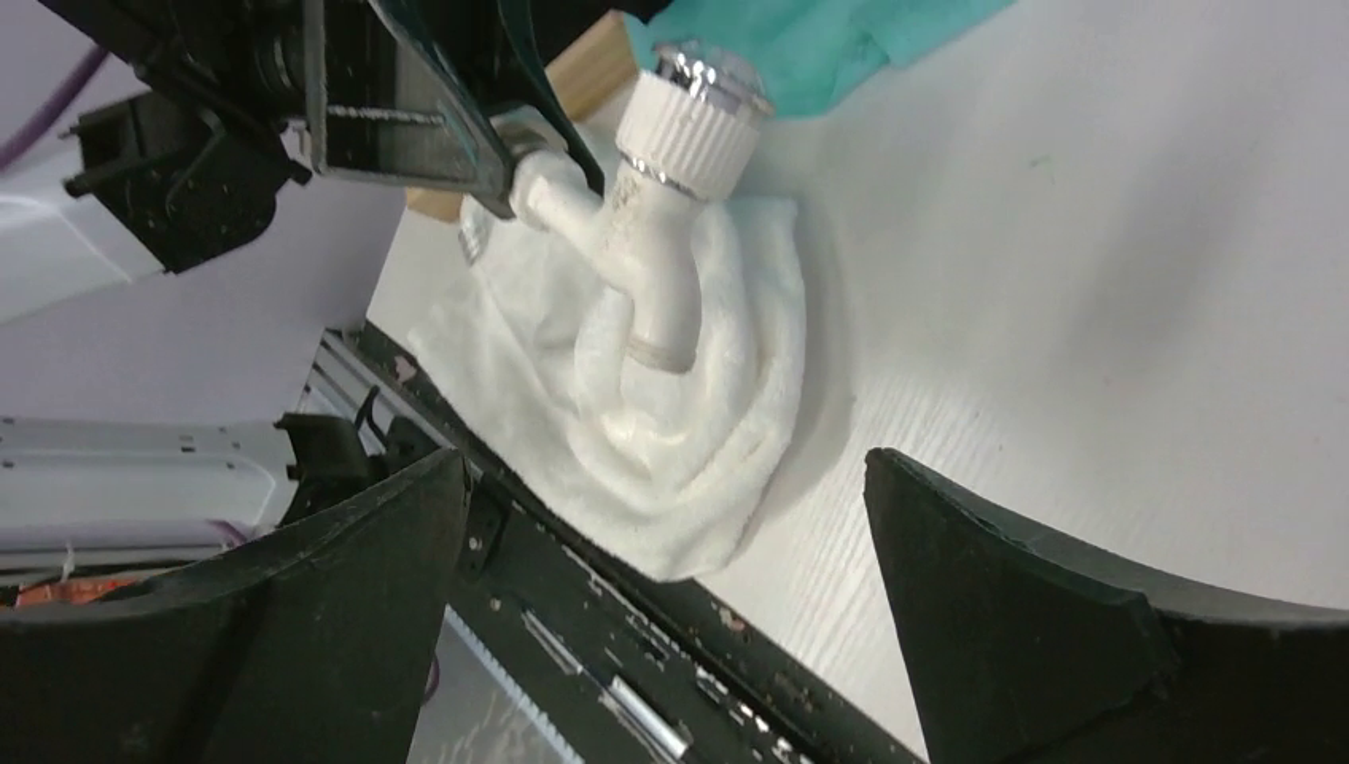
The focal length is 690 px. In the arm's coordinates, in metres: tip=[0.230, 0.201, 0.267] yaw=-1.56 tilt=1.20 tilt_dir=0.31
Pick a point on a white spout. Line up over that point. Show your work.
White spout: pixel (695, 112)
Spot straight below the gripper: (975, 500)
Offset right in the image ≈ 0.001 m
Offset up in the image ≈ 0.091 m
Image right, in the arm's axes = (cos(yaw), sin(yaw)) = (cos(-1.56), sin(-1.56)) = (0.011, -1.000)
Image up, in the arm's axes = (-sin(yaw), cos(yaw)) = (1.000, 0.011)
Move = offset right * image right + offset up * image up = 0.001 * (0.011, -1.000) + 0.091 * (1.000, 0.011) = (0.091, 0.000) m
Target = tip + move = (0.230, 0.201) + (0.091, 0.000) = (0.321, 0.201) m
Length of the move = sqrt(0.091^2 + 0.000^2) = 0.091 m
Lined up before the move (within 0.02 m)? 0.091 >= 0.02, so no
